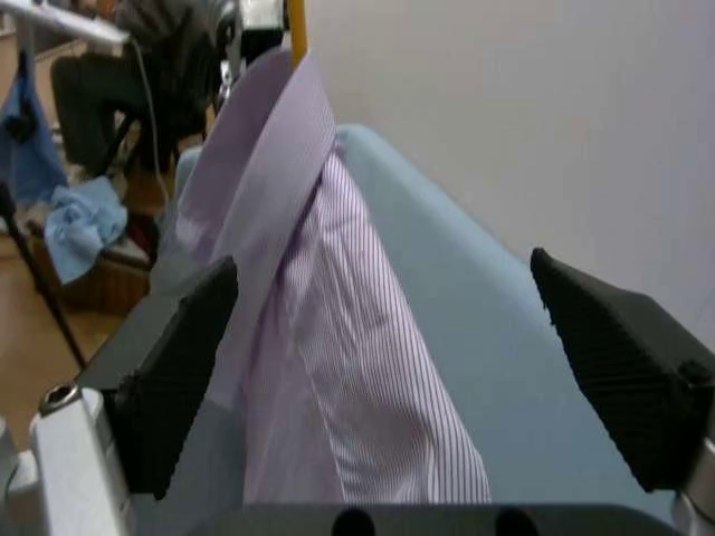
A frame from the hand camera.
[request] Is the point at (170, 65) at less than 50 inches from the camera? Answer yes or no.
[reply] no
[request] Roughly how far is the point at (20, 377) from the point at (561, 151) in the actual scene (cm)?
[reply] 145.7
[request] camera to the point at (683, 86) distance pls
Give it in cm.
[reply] 55.8
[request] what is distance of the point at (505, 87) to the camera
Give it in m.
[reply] 0.867
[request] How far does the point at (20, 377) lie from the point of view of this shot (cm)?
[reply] 101.9
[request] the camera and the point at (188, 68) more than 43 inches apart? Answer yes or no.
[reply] yes
